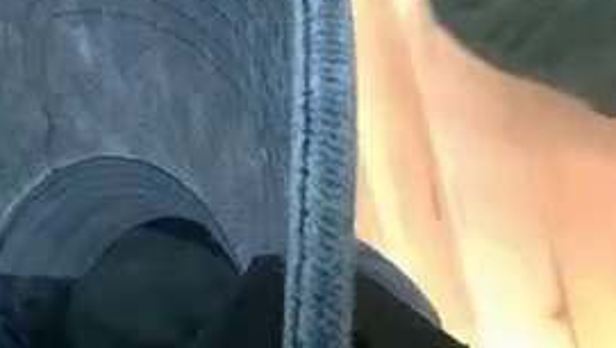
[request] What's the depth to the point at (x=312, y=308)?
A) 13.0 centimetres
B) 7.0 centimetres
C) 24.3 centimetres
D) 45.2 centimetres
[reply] B)
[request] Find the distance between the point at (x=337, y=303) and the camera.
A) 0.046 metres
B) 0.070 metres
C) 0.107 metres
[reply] B)
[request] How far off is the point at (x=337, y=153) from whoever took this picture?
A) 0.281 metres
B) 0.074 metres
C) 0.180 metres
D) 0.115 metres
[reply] B)
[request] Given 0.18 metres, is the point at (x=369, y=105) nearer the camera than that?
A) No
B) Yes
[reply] A)
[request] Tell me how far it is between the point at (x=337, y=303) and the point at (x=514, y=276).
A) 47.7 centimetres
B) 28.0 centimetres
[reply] B)
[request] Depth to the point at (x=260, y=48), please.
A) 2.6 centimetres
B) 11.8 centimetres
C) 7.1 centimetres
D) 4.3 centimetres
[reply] B)
